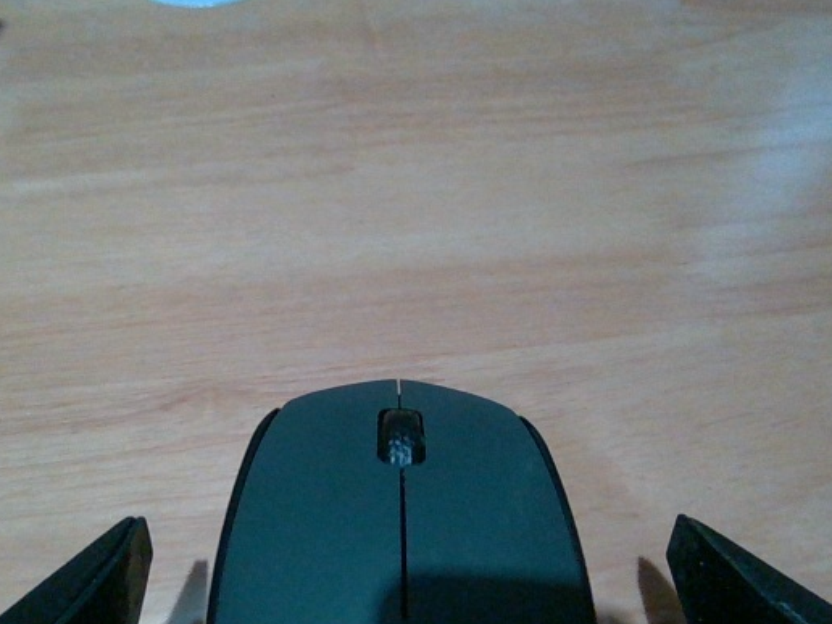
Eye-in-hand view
<question>Report the depth value at the mouse seen at (400,589).</question>
<answer>3.4 inches</answer>
